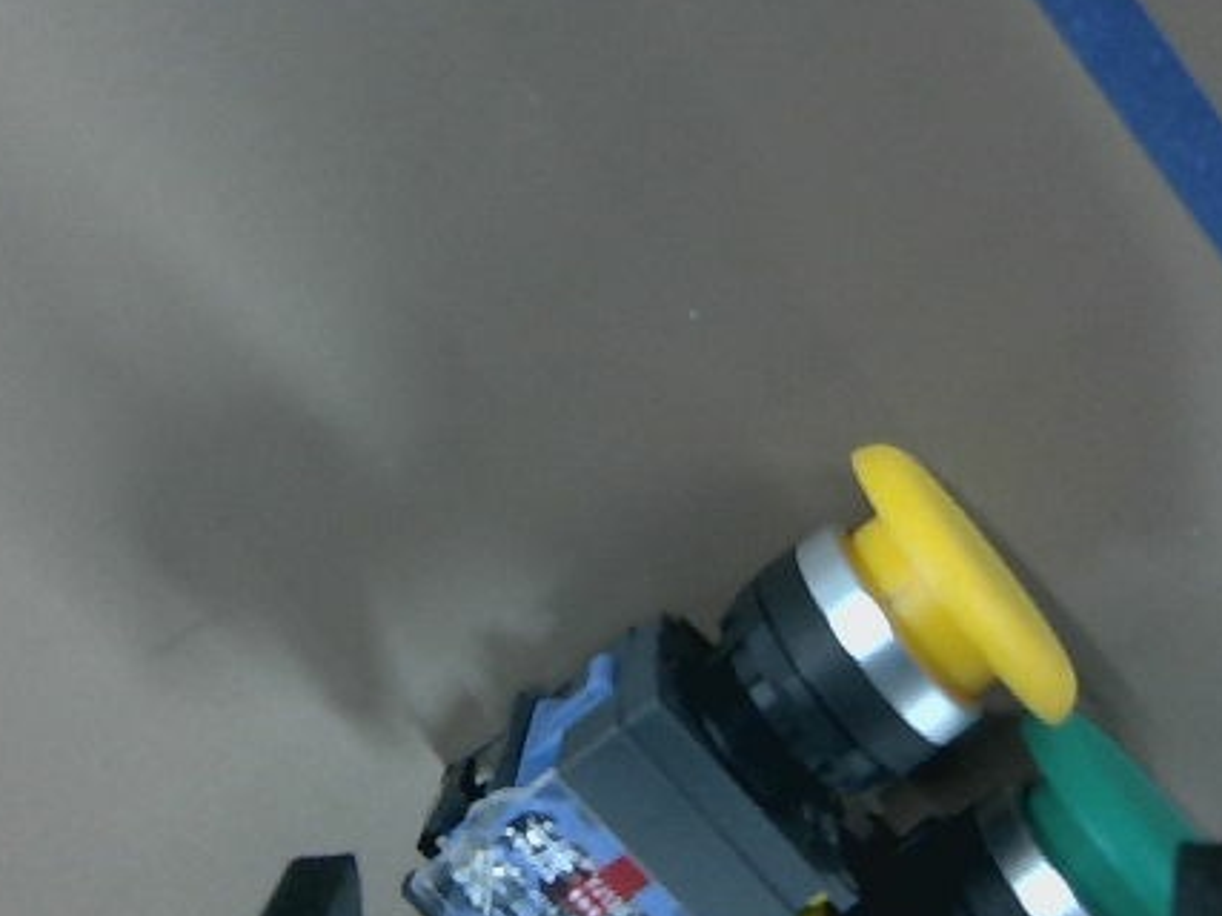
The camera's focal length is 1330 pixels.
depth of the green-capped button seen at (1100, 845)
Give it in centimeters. 16.0 centimeters
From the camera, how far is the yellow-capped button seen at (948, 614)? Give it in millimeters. 155 millimeters
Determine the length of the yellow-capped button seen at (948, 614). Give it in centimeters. 3.7 centimeters
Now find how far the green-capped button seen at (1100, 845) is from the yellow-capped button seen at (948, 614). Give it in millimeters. 35 millimeters
